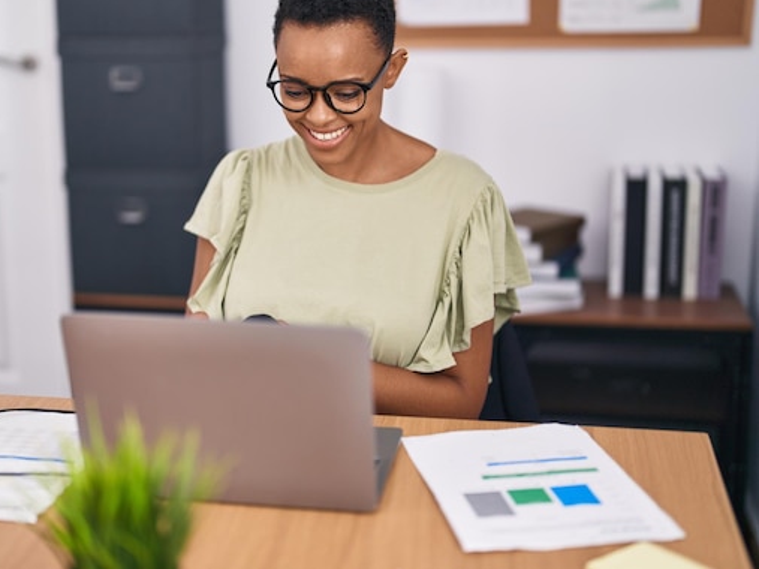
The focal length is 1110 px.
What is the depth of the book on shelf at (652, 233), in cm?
268.0
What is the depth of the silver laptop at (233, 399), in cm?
116.4
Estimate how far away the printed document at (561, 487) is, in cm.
126.6
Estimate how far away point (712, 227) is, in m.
2.662
